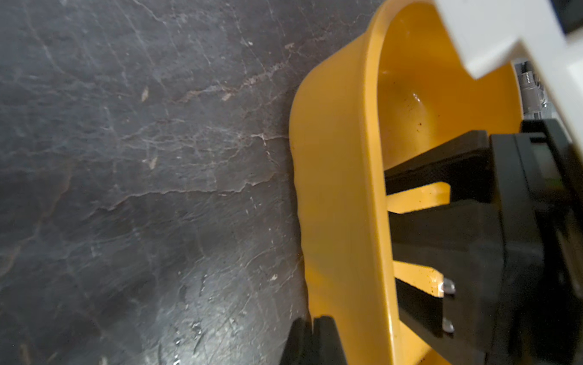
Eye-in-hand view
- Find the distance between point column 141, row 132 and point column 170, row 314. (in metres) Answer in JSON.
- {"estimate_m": 0.068}
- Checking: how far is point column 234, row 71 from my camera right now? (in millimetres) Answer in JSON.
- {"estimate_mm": 136}
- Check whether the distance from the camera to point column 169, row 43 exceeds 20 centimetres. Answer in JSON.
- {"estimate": false}
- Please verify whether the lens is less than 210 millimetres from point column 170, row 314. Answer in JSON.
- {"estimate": true}
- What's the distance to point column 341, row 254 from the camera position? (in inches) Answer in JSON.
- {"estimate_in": 4.9}
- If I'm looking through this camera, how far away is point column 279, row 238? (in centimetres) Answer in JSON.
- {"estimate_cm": 14.9}
